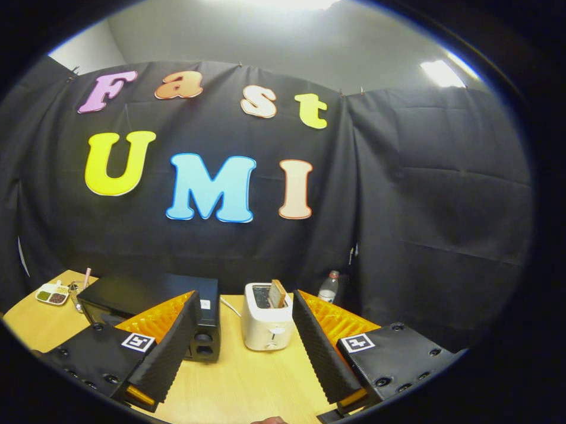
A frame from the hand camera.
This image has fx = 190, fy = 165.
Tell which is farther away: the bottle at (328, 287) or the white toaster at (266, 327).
The bottle
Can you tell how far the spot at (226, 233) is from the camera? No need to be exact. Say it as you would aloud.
Twenty-six inches
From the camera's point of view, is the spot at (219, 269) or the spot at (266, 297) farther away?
The spot at (219, 269)
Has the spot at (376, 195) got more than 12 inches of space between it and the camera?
Yes
